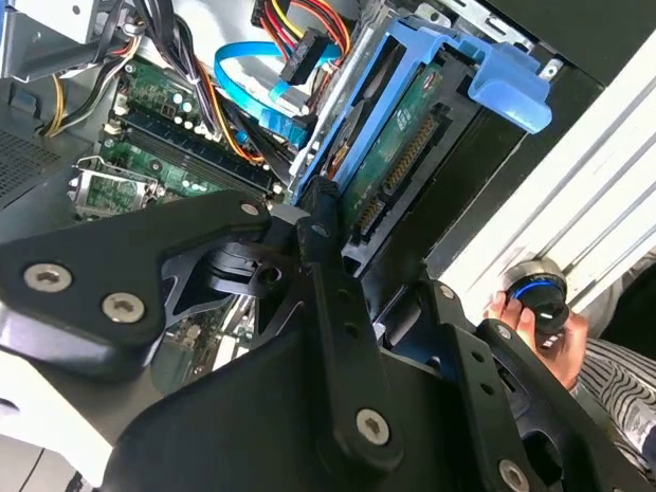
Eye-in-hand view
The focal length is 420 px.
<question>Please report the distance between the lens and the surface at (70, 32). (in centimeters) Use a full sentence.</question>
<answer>Looking through the camera, the surface at (70, 32) is about 19.0 centimeters away.</answer>
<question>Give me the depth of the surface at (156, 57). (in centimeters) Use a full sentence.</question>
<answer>In camera coordinates, the surface at (156, 57) has a depth of 33.9 centimeters.</answer>
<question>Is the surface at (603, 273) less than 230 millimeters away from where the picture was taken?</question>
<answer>no</answer>
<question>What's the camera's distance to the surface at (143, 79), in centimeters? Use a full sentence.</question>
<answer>The distance from the camera to the surface at (143, 79) is 34.2 centimeters.</answer>
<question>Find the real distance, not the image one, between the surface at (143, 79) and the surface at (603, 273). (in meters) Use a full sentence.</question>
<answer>Measured point to point, the surface at (143, 79) and the surface at (603, 273) are 0.499 meters apart.</answer>
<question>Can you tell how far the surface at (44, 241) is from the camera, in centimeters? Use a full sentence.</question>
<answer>Seen from the camera, the surface at (44, 241) lies at a depth of 7.1 centimeters.</answer>
